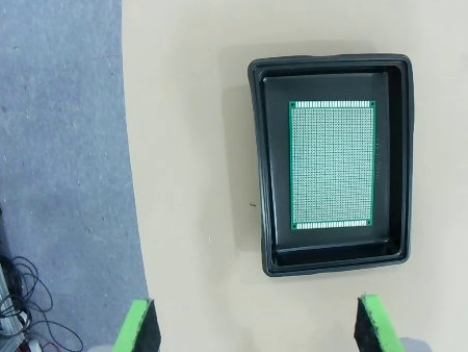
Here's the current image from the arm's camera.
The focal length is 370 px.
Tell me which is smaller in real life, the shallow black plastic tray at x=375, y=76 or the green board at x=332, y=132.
the green board
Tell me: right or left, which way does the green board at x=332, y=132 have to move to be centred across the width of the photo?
left
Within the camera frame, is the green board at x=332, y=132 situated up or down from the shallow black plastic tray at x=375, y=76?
down
